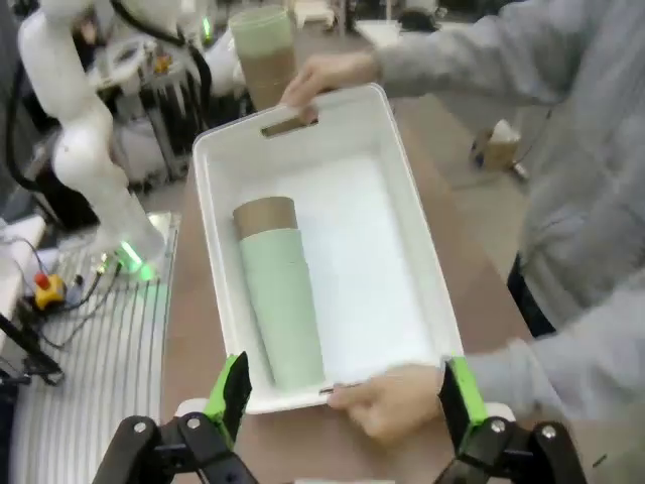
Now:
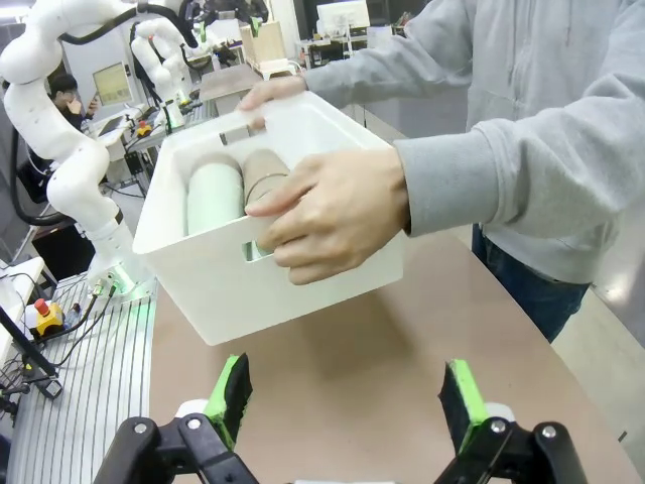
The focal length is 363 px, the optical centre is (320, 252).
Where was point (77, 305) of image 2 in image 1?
[79, 277]
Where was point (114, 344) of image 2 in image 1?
[119, 327]
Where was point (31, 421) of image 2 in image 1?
[32, 411]
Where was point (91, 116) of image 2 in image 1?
[105, 43]
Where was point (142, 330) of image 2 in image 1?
[150, 315]
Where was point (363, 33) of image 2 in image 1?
out of view
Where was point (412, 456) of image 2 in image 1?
out of view
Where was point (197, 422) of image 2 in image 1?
on the gripper
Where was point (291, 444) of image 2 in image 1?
out of view
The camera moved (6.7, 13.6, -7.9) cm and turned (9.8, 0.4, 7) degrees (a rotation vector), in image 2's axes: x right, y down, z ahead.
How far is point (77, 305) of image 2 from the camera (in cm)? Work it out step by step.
Match in image 1: (79, 277)
Lens distortion: too large to triangulate
Depth by eye: about 89.8 cm
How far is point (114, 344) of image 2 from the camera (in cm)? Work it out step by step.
Match in image 1: (119, 327)
Lens distortion: too large to triangulate
Depth by eye: about 78.3 cm
